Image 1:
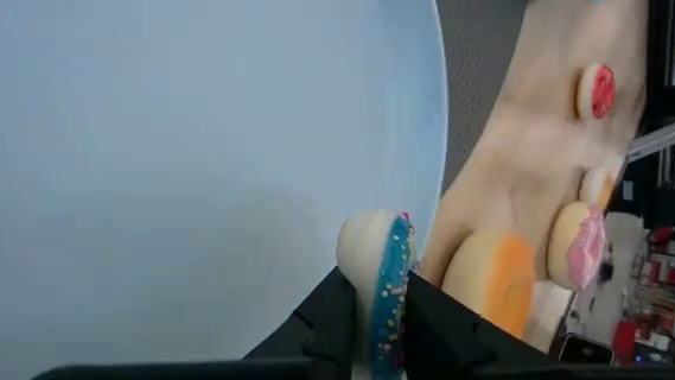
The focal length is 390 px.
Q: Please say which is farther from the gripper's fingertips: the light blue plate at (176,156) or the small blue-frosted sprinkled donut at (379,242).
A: the light blue plate
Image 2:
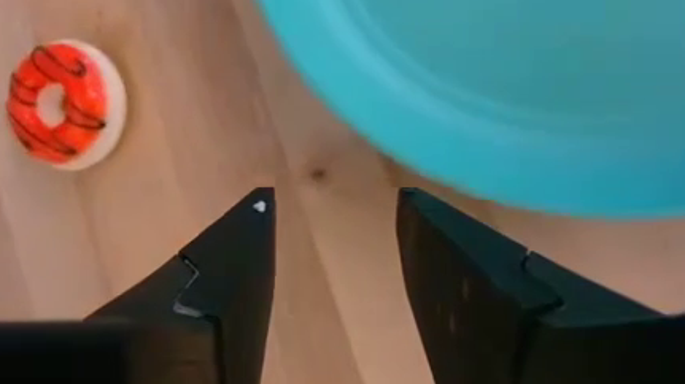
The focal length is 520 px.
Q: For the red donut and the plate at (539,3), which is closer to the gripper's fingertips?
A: the plate
